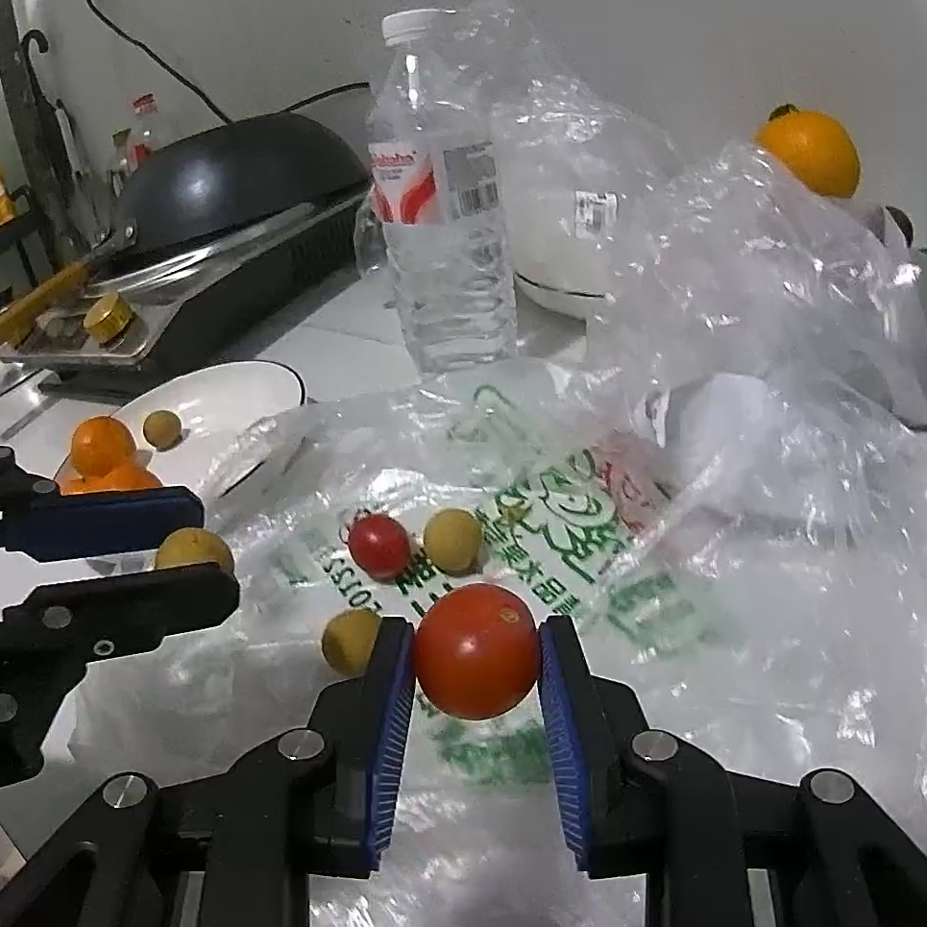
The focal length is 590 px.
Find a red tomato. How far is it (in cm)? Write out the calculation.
Position in the image: (474, 645)
Edge pixels: (476, 583), (476, 719)
Size in the image = 719 - 583 = 136 px
True size ≈ 2.7 cm
Depth = focal length * true size / size in the image = 590 * 2.7 / 136 = 11.7 cm
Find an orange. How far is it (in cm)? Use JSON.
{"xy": [810, 141], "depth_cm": 35.4}
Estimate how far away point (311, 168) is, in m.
0.513
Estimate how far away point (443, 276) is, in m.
0.305
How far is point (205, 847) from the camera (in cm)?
6.1
